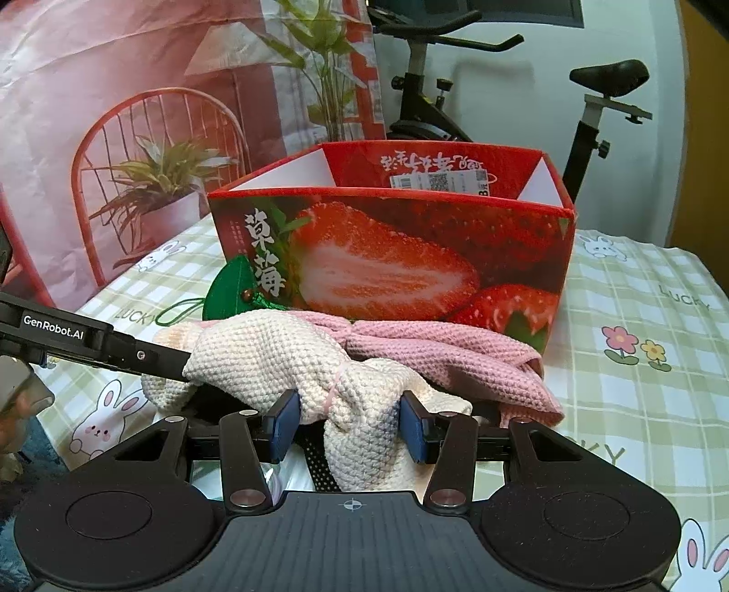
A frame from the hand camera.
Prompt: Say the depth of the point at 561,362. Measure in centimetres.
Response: I'd estimate 24 cm.

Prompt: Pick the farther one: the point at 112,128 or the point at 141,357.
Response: The farther one is the point at 112,128.

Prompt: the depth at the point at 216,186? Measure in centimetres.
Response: Roughly 69 cm from the viewpoint.

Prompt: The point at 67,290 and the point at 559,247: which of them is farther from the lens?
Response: Farther: the point at 67,290

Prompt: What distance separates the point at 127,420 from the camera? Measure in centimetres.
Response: Around 25 cm.

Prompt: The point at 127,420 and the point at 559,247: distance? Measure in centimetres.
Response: They're about 36 cm apart.

